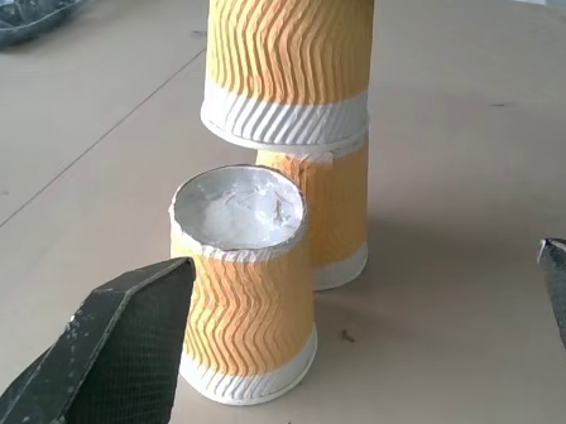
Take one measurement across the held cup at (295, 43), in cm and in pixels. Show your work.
True size ≈ 6.4 cm
Endpoints: (209, 39), (370, 48)
Size in pixels = √((370 − 209)² + (48 − 39)²) = 161 px
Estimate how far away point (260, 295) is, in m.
0.181
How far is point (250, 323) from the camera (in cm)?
18.7
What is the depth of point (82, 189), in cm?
31.4
